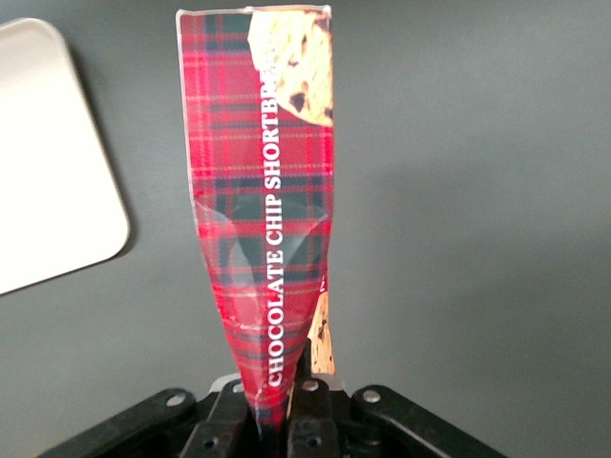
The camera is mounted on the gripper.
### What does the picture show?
A black robot gripper holds a red tartan package of chocolate chip shortbread above a grey surface, with part of a cream, round-cornered object at the left.

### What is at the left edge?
It is part of a flat, cream-coloured object with rounded corners, possibly a tray.

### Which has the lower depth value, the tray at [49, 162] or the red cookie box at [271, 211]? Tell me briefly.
That's the red cookie box.

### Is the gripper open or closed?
The gripper is closed on the item it is holding.

